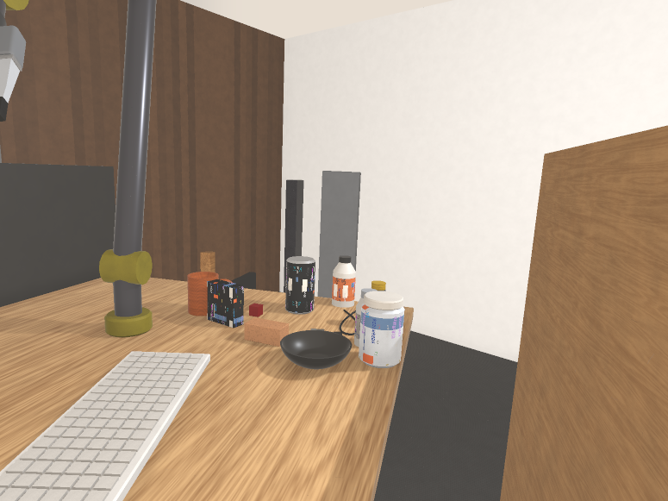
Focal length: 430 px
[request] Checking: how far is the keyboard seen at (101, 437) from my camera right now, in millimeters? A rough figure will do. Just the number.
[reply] 473
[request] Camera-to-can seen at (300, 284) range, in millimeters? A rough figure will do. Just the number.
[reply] 943
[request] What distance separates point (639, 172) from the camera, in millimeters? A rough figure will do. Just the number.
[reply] 469
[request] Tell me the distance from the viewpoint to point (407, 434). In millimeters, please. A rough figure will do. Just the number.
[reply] 2124
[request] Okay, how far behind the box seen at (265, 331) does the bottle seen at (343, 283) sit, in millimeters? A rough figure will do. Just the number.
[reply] 229
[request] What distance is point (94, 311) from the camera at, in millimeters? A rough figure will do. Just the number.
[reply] 919
